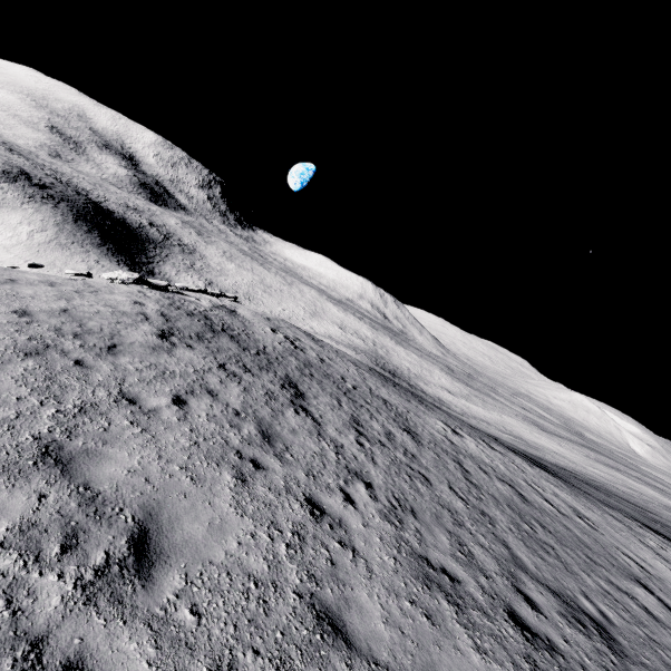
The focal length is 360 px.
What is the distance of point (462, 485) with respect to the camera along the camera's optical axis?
11432mm

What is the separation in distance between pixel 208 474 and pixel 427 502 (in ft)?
18.8

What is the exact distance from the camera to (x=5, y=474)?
13.8 feet

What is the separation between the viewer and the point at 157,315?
1267cm

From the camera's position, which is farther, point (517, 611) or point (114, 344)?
point (114, 344)

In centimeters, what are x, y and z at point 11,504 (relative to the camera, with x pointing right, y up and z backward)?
(-351, -184, -392)

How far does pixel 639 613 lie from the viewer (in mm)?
8906

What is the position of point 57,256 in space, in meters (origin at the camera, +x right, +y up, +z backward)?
(-43.67, 12.22, -56.81)

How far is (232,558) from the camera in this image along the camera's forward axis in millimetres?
4609

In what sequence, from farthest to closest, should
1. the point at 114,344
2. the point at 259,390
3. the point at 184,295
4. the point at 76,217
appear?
1. the point at 76,217
2. the point at 184,295
3. the point at 259,390
4. the point at 114,344

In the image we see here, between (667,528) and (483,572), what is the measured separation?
30.1 m

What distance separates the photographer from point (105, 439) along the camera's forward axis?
219 inches

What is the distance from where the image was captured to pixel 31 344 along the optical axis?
706 cm

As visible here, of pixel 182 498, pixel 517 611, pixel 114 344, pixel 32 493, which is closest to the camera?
pixel 32 493

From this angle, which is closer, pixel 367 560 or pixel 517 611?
pixel 367 560

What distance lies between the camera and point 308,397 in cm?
1221

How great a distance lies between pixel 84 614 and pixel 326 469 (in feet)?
17.1

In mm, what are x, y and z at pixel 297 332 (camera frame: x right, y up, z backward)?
(-2622, 136, -24531)

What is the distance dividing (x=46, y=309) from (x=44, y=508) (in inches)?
263

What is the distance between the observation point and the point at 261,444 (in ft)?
25.3

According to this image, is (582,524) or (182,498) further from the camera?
(582,524)

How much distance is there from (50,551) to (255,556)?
7.53 feet

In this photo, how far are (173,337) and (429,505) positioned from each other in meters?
8.95
